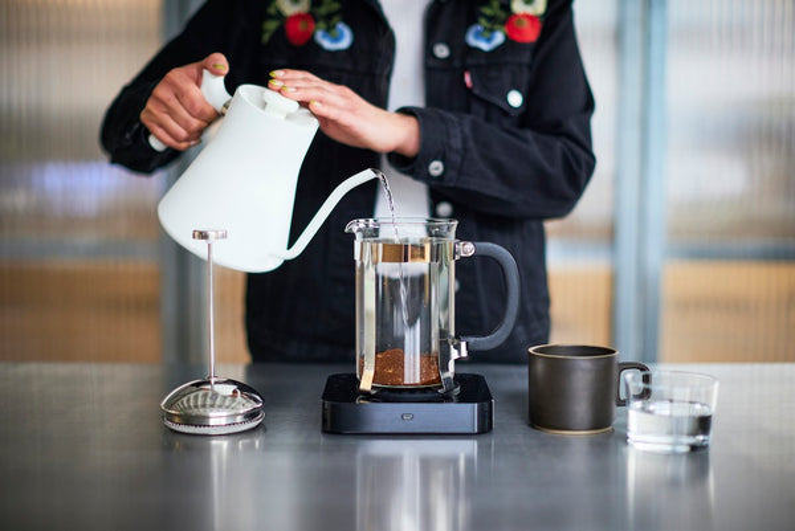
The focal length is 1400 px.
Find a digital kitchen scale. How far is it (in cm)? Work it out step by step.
Position in the image: (407, 408)
Endpoints: (322, 408), (493, 409)
Apparent size = √((493 - 322)² + (409 - 408)²) = 171 px
Real size ≈ 16.3 cm
Distance = focal length × real size / apparent size = 1400 × 16.3 / 171 = 133.5 cm
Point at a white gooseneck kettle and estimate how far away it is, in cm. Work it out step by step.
Position in the image: (248, 179)
Endpoints: (227, 266), (272, 92)
Apparent size = √((272 - 227)² + (266 - 92)²) = 180 px
Real size ≈ 17.8 cm
Distance = focal length × real size / apparent size = 1400 × 17.8 / 180 = 138.4 cm
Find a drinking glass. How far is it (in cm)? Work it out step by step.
Position in the image: (669, 409)
Endpoints: (627, 409), (714, 409)
Apparent size = 714 - 627 = 87 px
Real size ≈ 8.2 cm
Distance = focal length × real size / apparent size = 1400 × 8.2 / 87 = 132.0 cm
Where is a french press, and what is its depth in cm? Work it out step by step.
Position in the image: (416, 302)
Endpoints: (410, 388), (423, 219)
Apparent size = √((423 - 410)² + (388 - 219)²) = 169 px
Real size ≈ 16.7 cm
Distance = focal length × real size / apparent size = 1400 × 16.7 / 169 = 138.3 cm
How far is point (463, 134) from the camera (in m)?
1.718
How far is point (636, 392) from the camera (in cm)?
131.6
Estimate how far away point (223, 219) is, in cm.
137.3
